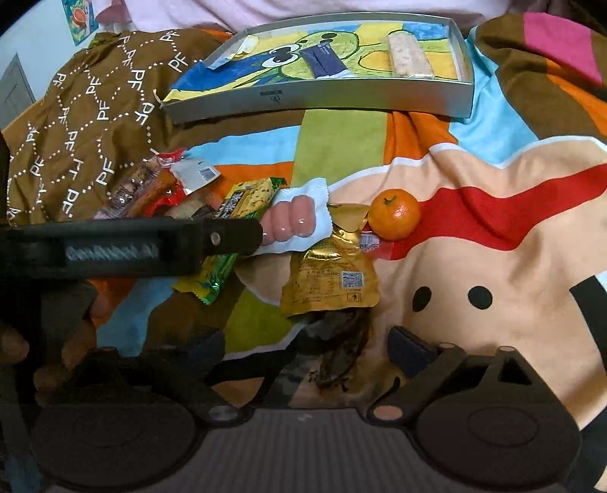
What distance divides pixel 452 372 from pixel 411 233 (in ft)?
0.395

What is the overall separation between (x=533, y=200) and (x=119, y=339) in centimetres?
30.9

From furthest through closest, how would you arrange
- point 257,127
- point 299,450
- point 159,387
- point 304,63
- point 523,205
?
point 304,63
point 257,127
point 523,205
point 159,387
point 299,450

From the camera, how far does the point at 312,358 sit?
0.461 ft

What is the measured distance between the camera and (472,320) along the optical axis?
4.49 inches

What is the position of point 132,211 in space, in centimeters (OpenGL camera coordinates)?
(-16.4, 4.9, -22.6)

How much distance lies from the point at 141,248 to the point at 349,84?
0.203 meters

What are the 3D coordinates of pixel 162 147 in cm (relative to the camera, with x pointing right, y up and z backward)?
(-18.8, 15.2, -31.2)

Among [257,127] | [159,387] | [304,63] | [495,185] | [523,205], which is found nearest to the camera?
[159,387]

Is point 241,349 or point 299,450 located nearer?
point 299,450

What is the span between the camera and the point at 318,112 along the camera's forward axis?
234 mm

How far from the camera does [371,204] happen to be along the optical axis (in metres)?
0.190

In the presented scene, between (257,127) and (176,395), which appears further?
(257,127)

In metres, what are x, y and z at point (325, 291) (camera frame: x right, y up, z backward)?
(0.011, -0.016, -0.163)

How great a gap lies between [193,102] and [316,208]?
0.670 ft

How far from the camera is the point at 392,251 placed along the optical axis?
0.180 metres

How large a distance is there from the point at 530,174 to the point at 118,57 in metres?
0.549

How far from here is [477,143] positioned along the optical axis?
18.7 centimetres

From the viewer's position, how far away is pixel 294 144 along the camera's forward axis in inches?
9.18

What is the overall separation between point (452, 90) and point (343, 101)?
96 mm

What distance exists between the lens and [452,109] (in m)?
0.185

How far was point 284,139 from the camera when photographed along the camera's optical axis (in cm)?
23.7
